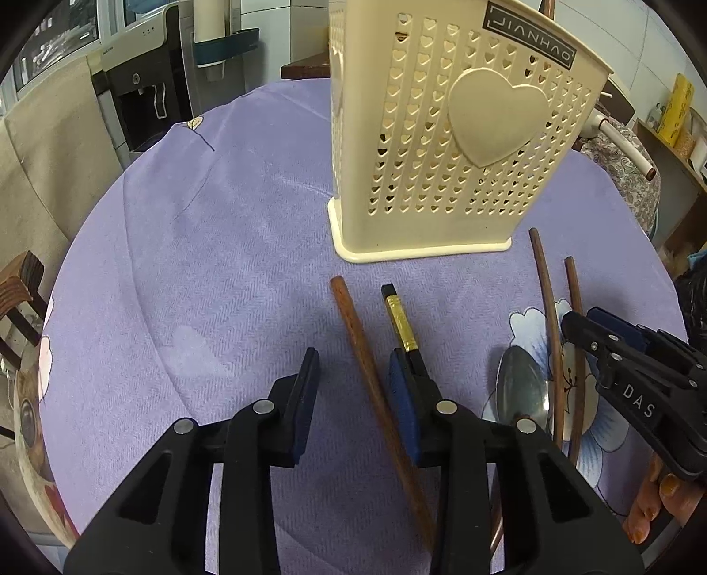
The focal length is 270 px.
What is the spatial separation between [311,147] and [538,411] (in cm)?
26.8

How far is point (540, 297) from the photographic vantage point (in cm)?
15.7

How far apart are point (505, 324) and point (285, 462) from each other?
0.460 ft

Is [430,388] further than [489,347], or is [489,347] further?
[489,347]

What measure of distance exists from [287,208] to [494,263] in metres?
0.150

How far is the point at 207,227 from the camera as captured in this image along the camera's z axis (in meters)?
0.171

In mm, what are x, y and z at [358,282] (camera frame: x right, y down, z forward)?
(3, -2, 154)

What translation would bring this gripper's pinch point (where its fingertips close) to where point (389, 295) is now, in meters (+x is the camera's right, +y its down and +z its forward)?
(0.020, -0.030, 0.015)

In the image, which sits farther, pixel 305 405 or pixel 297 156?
pixel 297 156

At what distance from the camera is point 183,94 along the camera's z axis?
0.427 meters

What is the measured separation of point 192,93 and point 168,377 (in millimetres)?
682

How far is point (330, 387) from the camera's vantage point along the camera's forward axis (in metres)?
0.121

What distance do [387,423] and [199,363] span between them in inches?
3.86

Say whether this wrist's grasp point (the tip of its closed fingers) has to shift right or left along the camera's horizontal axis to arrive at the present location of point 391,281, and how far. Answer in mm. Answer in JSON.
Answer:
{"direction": "right", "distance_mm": 22}

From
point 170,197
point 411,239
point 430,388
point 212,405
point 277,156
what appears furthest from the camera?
point 277,156

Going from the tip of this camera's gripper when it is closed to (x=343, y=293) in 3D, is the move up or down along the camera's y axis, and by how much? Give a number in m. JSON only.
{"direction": "up", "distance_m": 0.031}

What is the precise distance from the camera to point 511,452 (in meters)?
0.057

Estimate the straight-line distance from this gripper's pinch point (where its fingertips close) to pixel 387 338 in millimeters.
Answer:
21

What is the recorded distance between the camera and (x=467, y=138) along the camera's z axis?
0.321 feet

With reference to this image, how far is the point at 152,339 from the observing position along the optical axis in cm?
12.3

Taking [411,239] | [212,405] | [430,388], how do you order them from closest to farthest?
[430,388] < [212,405] < [411,239]

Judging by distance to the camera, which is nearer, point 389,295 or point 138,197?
point 389,295

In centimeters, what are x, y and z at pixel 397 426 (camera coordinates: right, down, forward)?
(2.0, 6.4, 11.1)

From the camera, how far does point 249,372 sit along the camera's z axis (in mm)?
121

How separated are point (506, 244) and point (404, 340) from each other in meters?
0.114

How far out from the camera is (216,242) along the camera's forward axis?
0.164m

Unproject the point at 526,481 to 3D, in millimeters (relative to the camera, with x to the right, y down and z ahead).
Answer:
(41, 46, 42)
